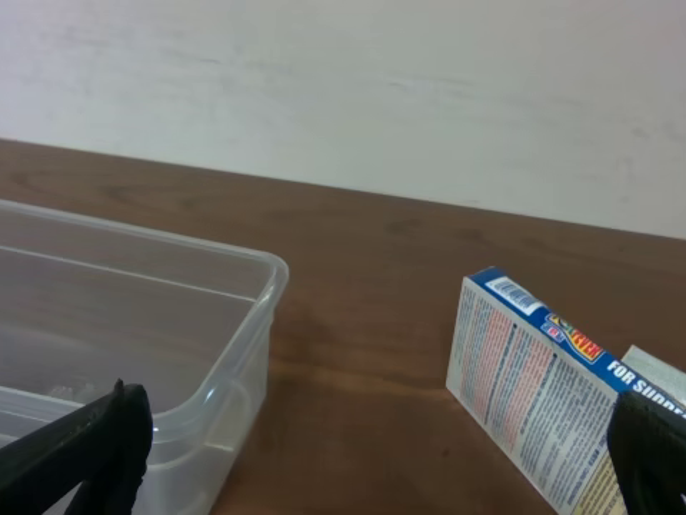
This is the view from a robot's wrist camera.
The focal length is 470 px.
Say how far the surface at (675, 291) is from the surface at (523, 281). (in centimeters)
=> 17.3
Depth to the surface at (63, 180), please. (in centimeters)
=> 56.5
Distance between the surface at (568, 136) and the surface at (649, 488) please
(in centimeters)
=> 52.8
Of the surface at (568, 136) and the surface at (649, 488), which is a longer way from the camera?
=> surface at (568, 136)
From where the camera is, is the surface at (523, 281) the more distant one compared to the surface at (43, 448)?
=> yep
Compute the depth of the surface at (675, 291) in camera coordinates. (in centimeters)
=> 47.1
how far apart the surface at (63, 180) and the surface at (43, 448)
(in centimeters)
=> 58.3
